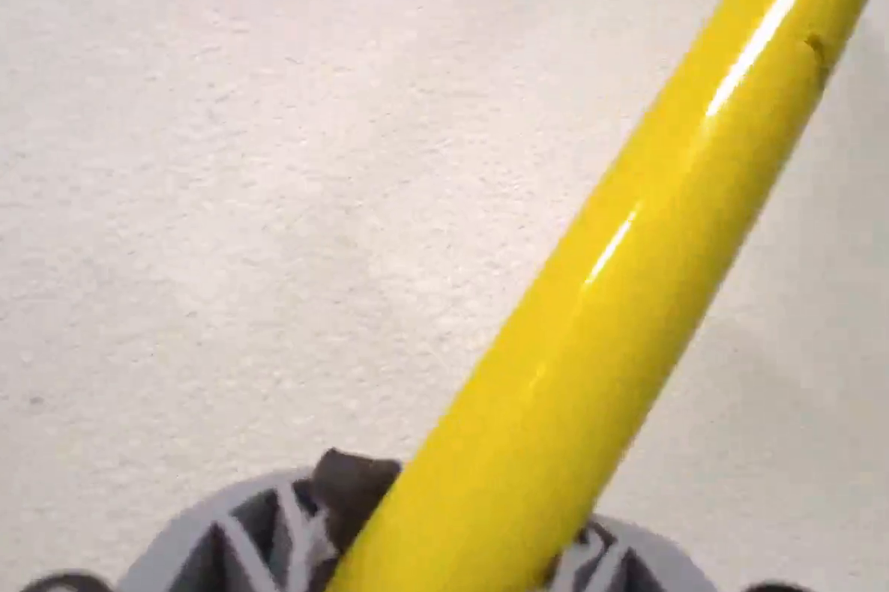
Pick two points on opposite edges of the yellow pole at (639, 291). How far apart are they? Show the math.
Physical span ≈ 2.4 cm
Opposite edges: (562, 240), (695, 328)
Span in the image = √((695 - 562)² + (328 - 240)²) = 159 px
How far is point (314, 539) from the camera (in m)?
0.099
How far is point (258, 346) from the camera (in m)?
0.335
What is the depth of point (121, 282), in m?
0.321
